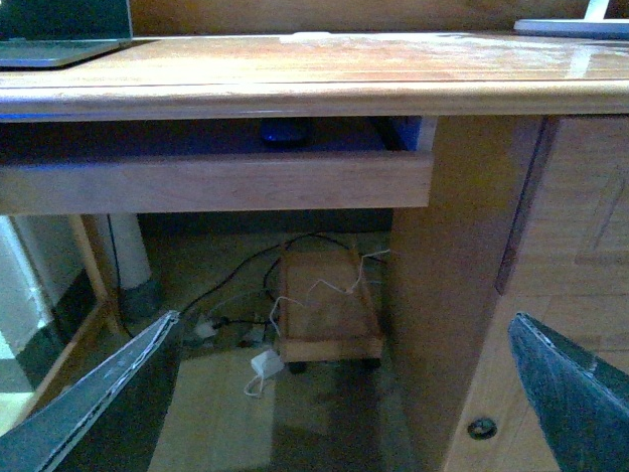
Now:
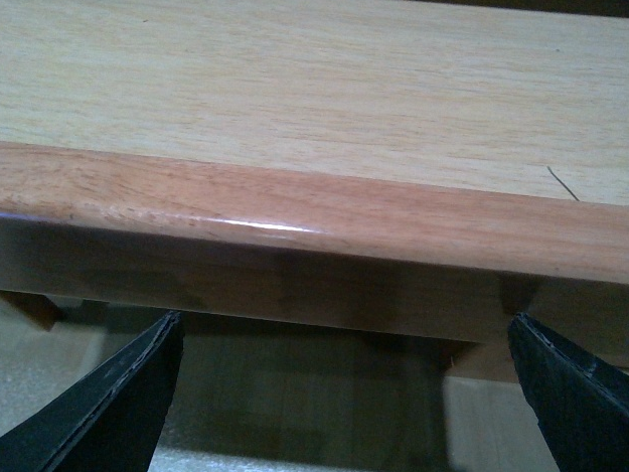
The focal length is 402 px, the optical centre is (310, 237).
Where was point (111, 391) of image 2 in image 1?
on the gripper
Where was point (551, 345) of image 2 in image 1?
on the gripper
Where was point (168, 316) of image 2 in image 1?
on the gripper
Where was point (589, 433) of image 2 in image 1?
on the gripper
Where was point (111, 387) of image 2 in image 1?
on the gripper
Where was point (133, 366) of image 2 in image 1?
on the gripper
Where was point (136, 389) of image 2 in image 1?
on the gripper
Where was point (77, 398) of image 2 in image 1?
on the gripper
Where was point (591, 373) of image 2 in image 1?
on the gripper
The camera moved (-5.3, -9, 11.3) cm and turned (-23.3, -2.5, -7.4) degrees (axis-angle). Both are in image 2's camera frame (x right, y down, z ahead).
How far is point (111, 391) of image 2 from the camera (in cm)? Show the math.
In image 1: it moves with the camera, so can't triangulate
Depth ≈ 7.2 cm
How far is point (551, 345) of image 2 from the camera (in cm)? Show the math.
In image 1: it moves with the camera, so can't triangulate
Depth ≈ 8.5 cm
